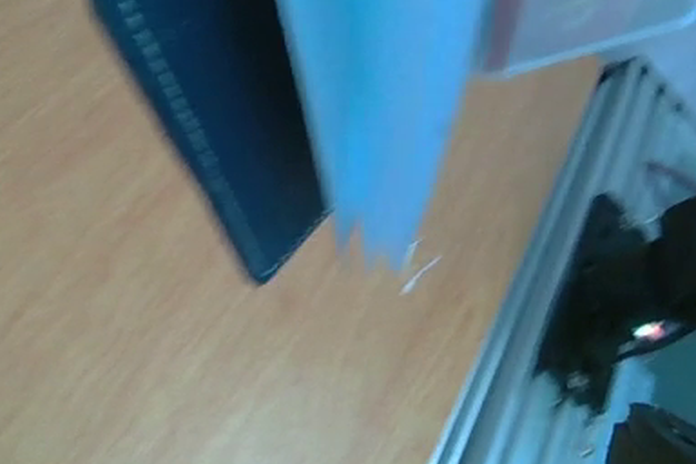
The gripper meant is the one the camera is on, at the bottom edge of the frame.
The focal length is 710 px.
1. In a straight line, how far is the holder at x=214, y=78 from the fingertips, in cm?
5.1
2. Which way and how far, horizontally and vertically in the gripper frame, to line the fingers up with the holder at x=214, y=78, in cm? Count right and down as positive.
-0.9, -4.2
